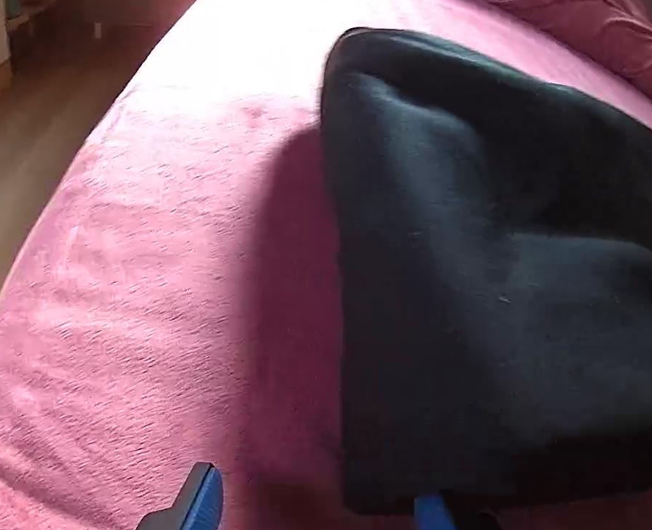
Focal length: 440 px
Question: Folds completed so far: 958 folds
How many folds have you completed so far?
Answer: You have completed 958 folds so far.

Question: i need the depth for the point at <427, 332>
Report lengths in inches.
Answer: around 4.7 inches

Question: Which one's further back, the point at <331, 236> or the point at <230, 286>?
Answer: the point at <331, 236>

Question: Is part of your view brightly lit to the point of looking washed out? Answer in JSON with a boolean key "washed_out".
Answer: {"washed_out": true}

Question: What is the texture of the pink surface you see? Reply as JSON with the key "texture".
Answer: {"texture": "soft and plush"}

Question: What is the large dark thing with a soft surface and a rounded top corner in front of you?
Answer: A piece of dark fabric

